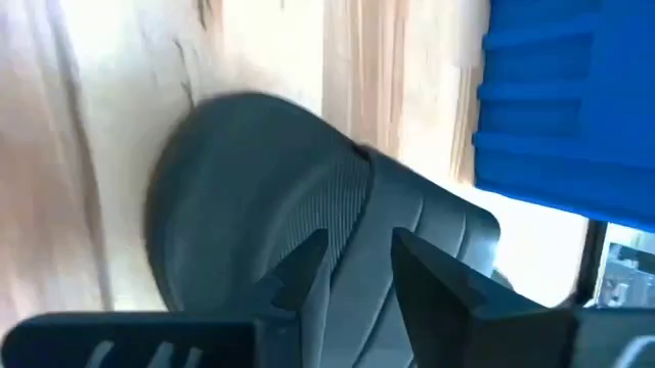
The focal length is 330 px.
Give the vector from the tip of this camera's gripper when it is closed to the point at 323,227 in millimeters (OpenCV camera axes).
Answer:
(-15, -3, 16)

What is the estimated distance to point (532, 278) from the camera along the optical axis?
35.1cm

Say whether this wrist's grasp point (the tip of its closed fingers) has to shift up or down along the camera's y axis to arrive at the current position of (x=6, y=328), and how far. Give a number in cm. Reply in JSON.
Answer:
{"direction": "down", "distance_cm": 2.5}

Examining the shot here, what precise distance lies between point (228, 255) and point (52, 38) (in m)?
0.084

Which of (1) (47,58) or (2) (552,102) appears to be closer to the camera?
(1) (47,58)

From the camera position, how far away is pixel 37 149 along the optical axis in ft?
0.322

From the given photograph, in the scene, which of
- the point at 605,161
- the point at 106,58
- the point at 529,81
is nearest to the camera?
the point at 106,58

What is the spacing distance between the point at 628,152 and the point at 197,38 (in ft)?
0.672

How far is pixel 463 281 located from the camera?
0.069 meters

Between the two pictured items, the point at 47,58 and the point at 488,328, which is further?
the point at 47,58

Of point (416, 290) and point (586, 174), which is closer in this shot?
point (416, 290)

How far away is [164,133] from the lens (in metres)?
0.118

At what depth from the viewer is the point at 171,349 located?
36 mm

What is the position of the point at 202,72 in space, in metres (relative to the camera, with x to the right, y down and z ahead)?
(-0.049, -0.042, 0.121)

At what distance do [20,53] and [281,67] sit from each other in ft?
0.269

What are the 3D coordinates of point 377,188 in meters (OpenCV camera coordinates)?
(0.017, 0.001, 0.134)

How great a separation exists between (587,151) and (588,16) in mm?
69

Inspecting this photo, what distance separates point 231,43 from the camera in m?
0.126

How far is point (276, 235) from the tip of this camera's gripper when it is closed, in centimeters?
3.3

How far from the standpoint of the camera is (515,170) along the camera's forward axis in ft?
0.722

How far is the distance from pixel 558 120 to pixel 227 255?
191 mm

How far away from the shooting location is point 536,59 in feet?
0.635

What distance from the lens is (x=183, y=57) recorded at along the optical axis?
117 mm

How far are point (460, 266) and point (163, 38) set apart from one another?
0.382 feet

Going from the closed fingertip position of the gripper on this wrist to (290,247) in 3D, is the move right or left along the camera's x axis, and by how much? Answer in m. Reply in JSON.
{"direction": "left", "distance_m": 0.027}

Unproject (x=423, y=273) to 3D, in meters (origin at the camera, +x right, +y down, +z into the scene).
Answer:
(0.021, 0.021, 0.077)

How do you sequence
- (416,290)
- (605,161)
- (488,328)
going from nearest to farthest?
(488,328), (416,290), (605,161)
